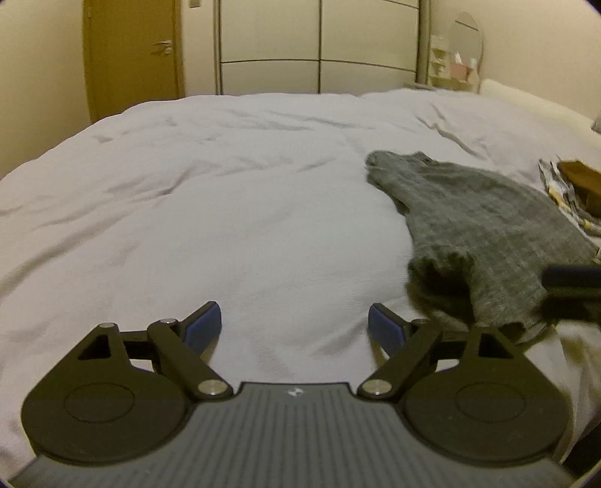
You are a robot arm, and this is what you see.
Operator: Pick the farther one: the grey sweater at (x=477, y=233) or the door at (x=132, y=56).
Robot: The farther one is the door.
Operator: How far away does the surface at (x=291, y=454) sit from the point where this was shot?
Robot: 41 millimetres.
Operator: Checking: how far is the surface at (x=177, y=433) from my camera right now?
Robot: About 43 millimetres.
